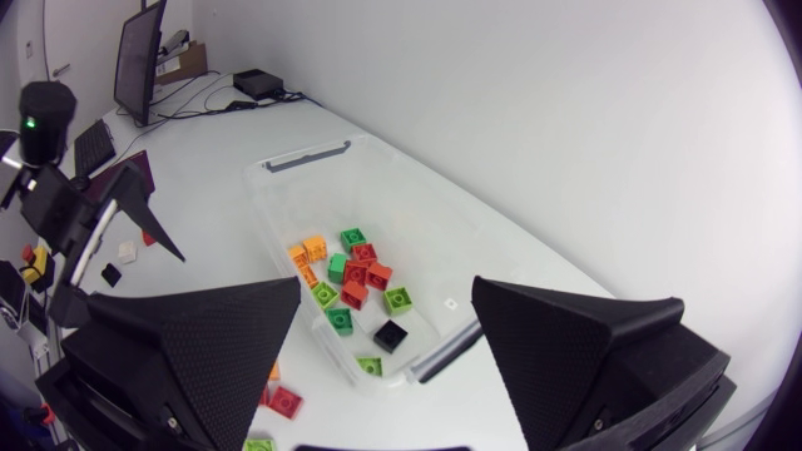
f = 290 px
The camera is 14 inches above the tabletop.
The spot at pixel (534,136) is 7 inches above the tabletop.
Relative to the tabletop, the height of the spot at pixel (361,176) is 5 inches.
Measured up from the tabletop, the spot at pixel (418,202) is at 6 inches.
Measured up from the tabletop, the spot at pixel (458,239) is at 6 inches.
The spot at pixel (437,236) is 5 inches above the tabletop.
